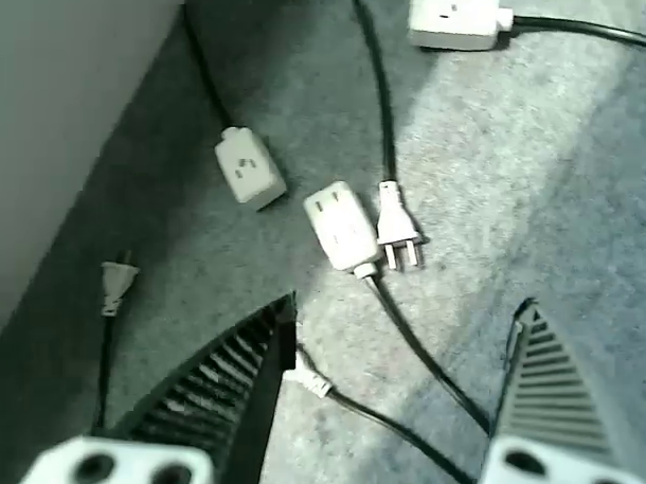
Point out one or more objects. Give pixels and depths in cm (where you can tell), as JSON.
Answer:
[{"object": "thin white-tipped cord", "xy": [311, 382]}, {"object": "white outlet socket", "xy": [341, 228], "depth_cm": 27.4}, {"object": "white two-prong plug", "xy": [397, 227], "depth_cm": 27.2}]

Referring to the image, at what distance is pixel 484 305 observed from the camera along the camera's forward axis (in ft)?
0.85

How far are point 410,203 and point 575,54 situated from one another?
12.0 centimetres

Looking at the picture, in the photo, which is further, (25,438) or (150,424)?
(25,438)

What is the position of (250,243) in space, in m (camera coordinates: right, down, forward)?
(-0.048, 0.001, 0.314)

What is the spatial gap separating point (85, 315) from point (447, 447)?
265 millimetres

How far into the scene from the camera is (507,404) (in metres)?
0.09

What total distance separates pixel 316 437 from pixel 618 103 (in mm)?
248

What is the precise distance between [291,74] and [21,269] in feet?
0.83

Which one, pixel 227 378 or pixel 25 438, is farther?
pixel 25 438

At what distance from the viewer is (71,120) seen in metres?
0.34

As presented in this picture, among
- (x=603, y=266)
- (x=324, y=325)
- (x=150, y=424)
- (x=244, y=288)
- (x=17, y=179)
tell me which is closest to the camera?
(x=150, y=424)

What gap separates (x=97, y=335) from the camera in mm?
345

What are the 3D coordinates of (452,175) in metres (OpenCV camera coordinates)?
(0.075, -0.039, 0.277)

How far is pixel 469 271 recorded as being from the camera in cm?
26.6

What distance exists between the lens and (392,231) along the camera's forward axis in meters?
0.27

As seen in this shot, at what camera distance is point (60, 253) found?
370 millimetres

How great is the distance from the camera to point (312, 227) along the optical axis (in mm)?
301
